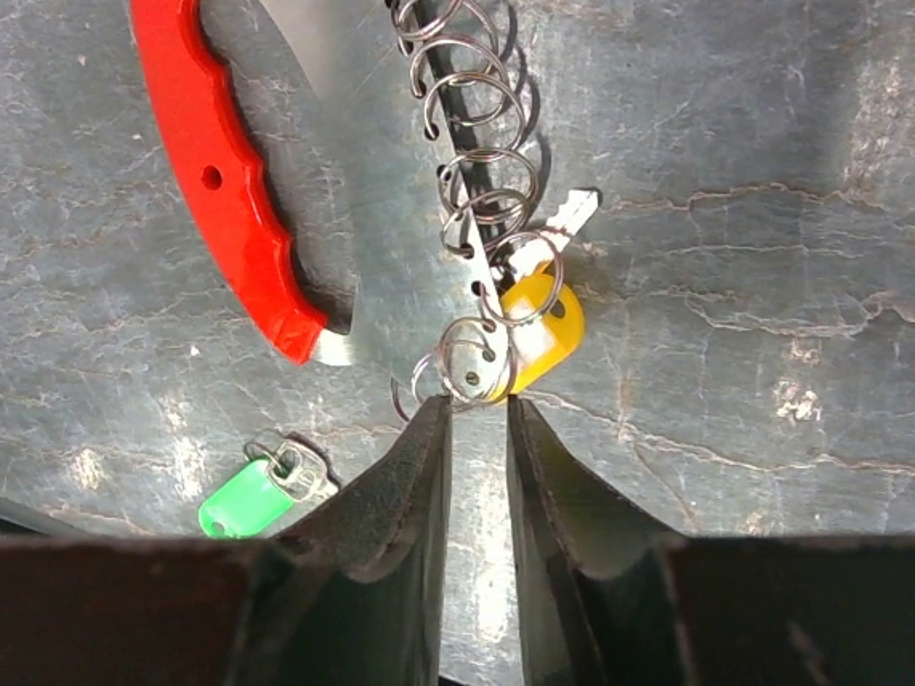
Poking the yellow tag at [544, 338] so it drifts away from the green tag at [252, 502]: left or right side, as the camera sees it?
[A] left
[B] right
[A] left
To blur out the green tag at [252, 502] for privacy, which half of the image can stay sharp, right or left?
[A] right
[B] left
[A] right
